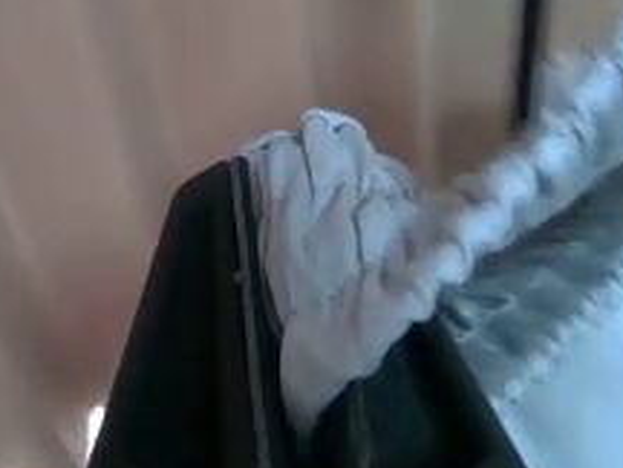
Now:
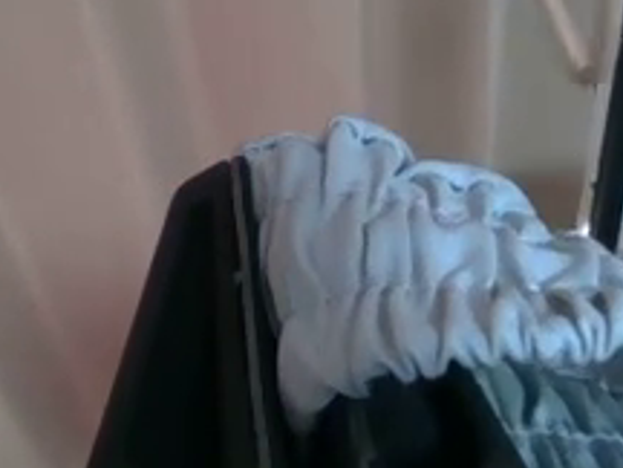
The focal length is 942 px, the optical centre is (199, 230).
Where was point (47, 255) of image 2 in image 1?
[20, 178]
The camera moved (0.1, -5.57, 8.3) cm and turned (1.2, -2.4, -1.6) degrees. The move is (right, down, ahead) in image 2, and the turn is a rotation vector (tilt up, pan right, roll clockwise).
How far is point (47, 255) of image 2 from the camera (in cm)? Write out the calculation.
Same point in image 1: (20, 178)
Lens distortion: small
Without the rotation = (20, 178) rotated by (-1.2, 2.4, 1.6) degrees = (62, 194)
Shift in y = 194 - 255 = -61 px
Pixels from centre = 194 - 230 = -36 px
Depth = (focal length × move down - pixels from centre × move ahead) / shift = (942 × (-5.57) - (-36) × 8.3) / (-61) = (-5246.94 - (-298.8)) / (-61) = -4948.14 / (-61) = 81.1 cm
